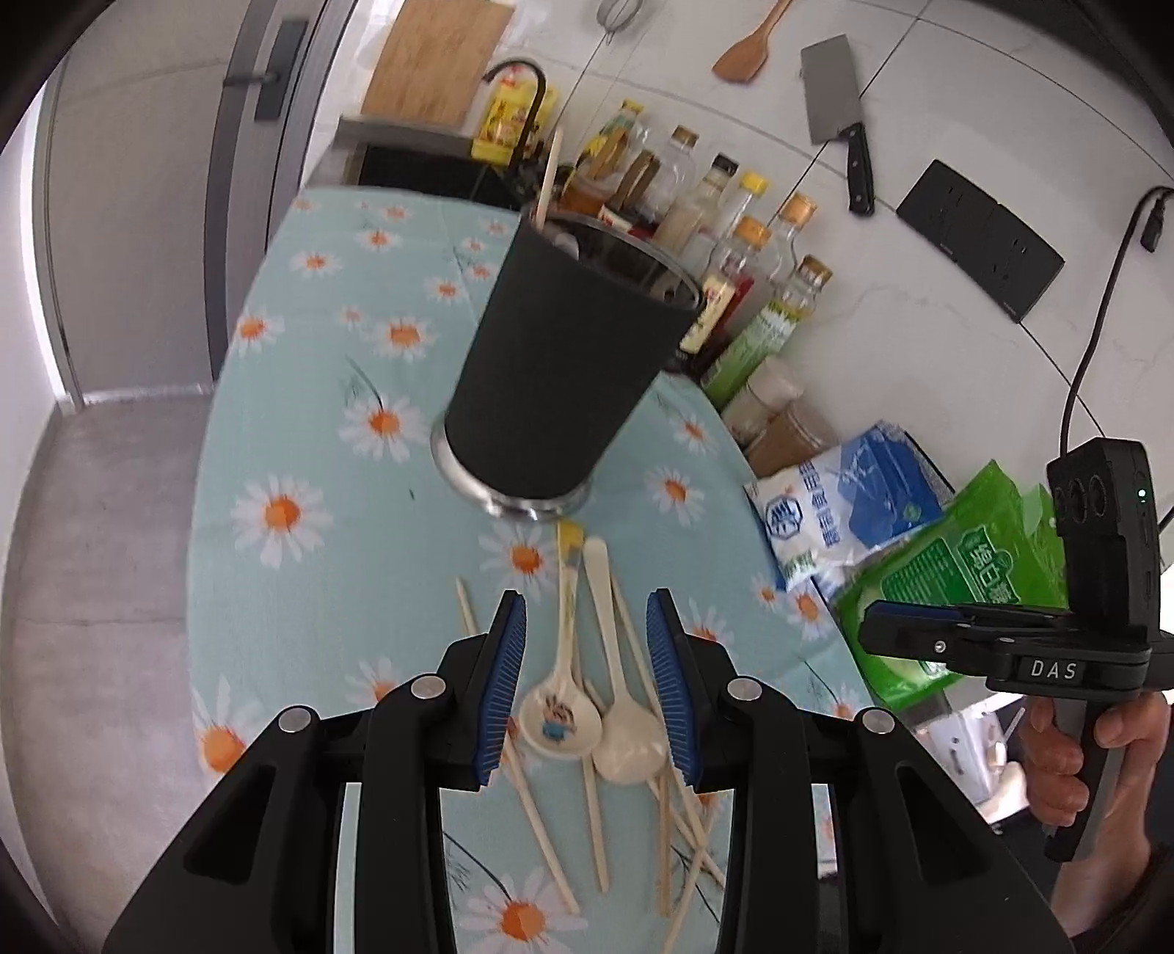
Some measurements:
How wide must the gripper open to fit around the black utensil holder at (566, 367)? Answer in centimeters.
9.7 centimeters.
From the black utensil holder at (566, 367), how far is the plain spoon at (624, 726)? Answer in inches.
7.3 inches.
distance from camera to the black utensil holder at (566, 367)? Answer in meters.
0.210 meters.
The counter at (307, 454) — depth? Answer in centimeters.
24.1 centimeters.
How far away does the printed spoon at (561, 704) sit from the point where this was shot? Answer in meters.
0.220 meters.
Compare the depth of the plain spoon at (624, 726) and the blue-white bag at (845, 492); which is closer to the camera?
The plain spoon.
